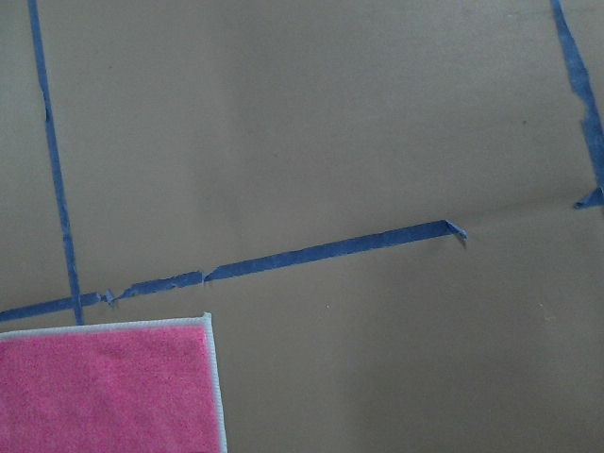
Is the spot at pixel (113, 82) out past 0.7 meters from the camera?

no

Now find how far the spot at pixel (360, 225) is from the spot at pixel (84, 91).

approximately 0.268 meters

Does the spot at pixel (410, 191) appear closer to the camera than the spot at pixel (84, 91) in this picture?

yes

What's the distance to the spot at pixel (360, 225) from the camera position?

approximately 0.298 meters

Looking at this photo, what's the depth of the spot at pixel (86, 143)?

approximately 0.375 meters

